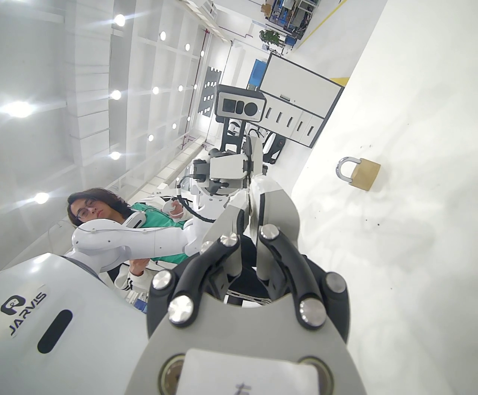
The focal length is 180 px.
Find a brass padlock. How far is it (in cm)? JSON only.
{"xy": [366, 175], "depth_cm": 27.4}
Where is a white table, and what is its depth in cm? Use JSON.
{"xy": [410, 281], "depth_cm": 17.8}
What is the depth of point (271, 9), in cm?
443.8
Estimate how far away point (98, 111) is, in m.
3.443
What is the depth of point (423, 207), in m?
0.189
